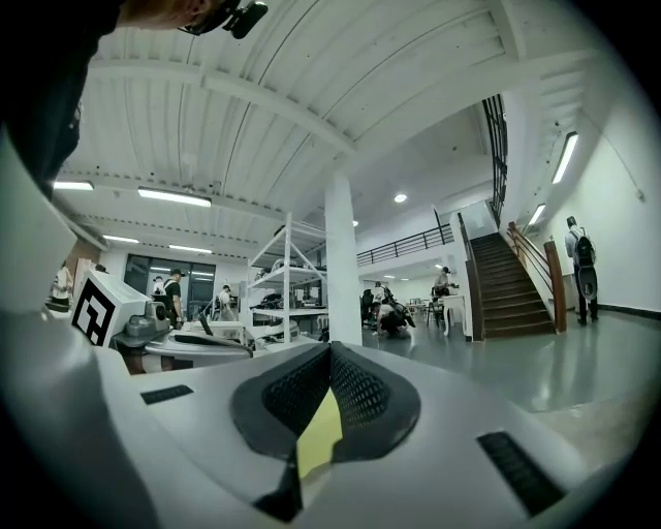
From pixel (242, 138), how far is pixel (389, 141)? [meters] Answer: approximately 1.69 m
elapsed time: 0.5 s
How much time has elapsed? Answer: The elapsed time is 0.5 s.
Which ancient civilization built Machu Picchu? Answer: The Inca
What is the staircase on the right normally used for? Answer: It is used for walking up and down between floors.
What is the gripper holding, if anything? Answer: Something yellow seems to be between its fingers, but it's unclear if it's held
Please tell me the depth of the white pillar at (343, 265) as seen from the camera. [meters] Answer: approximately 1.57 m
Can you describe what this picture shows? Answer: A fisheye view from a gripper with dark textured fingers shows a large white indoor workspace with several people, a shelf rack, a pillar and a staircase.
